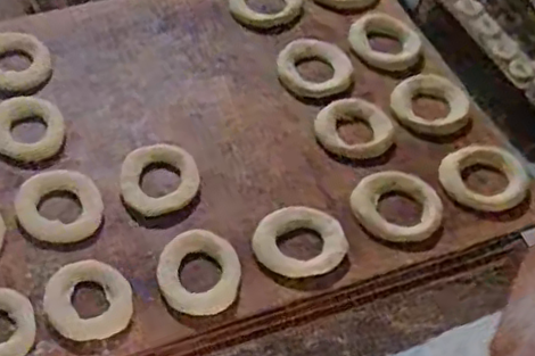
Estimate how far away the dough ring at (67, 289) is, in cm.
59.3
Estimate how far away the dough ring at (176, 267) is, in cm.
60.7
